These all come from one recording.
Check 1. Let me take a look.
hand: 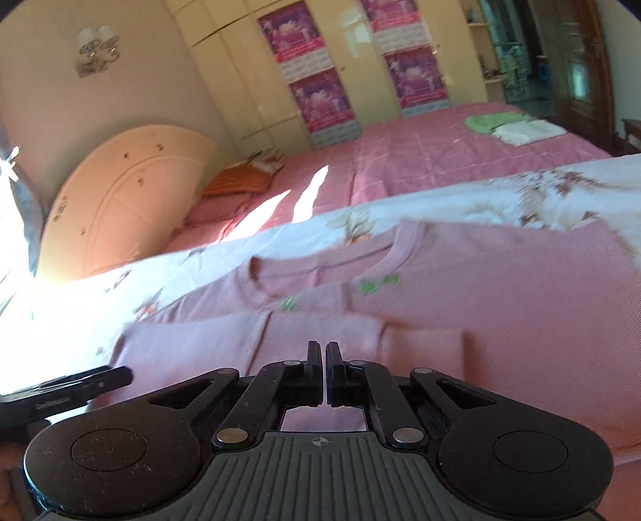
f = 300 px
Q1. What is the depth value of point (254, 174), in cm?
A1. 162.4 cm

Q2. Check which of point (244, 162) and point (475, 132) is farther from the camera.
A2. Point (244, 162)

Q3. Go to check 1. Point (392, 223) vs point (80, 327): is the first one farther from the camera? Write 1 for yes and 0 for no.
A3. 0

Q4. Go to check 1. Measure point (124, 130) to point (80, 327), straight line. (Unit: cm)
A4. 134.3 cm

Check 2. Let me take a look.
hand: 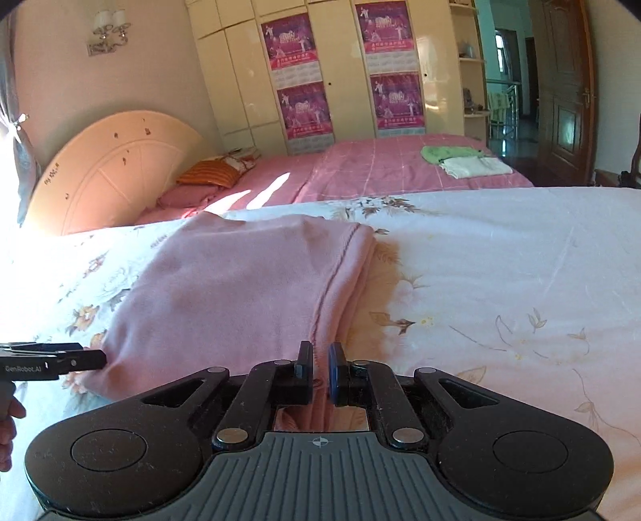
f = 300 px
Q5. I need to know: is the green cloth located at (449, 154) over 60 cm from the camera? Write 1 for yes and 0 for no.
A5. 1

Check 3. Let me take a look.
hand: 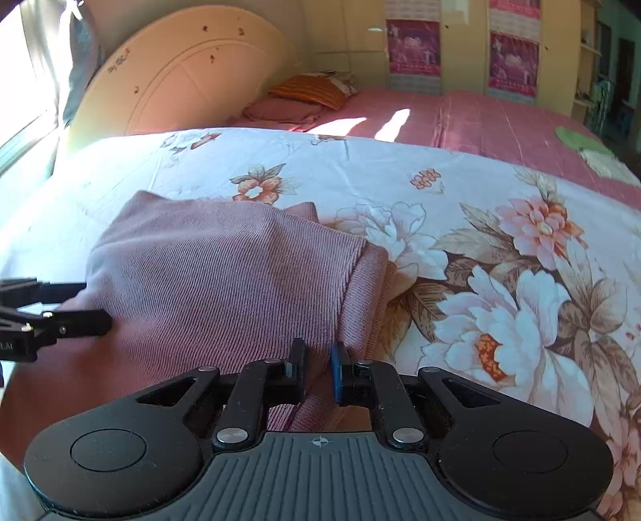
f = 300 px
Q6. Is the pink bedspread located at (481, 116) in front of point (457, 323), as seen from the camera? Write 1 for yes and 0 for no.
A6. 0

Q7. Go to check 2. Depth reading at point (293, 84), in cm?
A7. 205.0 cm

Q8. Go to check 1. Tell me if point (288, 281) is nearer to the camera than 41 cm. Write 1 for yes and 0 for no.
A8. 1

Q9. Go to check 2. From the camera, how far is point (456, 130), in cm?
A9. 210.1 cm

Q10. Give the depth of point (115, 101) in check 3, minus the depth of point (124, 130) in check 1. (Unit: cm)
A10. -53.7 cm

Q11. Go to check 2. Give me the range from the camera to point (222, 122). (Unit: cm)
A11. 228.6 cm

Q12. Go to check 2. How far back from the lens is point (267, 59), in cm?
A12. 191.8 cm

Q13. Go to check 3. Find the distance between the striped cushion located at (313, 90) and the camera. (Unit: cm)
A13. 132.2 cm

